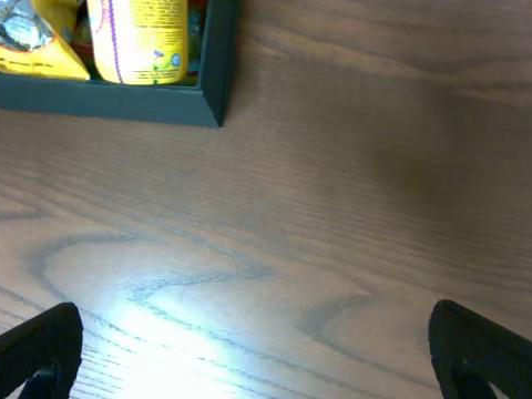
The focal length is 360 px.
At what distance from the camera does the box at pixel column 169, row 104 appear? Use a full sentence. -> Looking through the camera, the box at pixel column 169, row 104 is about 10.0 inches away.
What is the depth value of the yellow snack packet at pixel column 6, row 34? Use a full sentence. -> As far as I can tell, the yellow snack packet at pixel column 6, row 34 is 9.5 inches from the camera.
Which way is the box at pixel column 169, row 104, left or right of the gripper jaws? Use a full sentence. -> The side of the gripper that the box at pixel column 169, row 104 is on is the left.
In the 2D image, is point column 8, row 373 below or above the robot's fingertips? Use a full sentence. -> Point column 8, row 373 appears below the robot's fingertips in the 2D image.
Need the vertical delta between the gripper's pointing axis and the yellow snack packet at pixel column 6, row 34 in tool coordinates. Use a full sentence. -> Relative to where the jaws point in the wrist view, the yellow snack packet at pixel column 6, row 34 is 2.8 inches up.
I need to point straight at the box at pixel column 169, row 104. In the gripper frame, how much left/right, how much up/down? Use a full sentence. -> In the tool frame, pointing the fingers straight at the box at pixel column 169, row 104 calls for a shift of 2.3 inches left and 1.0 inches up.
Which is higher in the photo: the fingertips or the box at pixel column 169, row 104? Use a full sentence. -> In the photo, the box at pixel column 169, row 104 appears higher than the fingertips.
